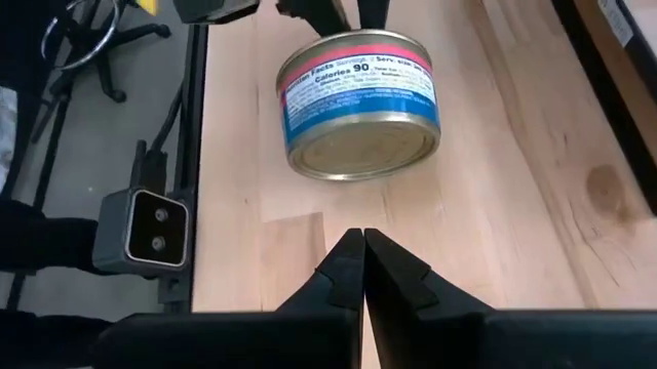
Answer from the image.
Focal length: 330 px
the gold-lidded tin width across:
7.2 centimeters
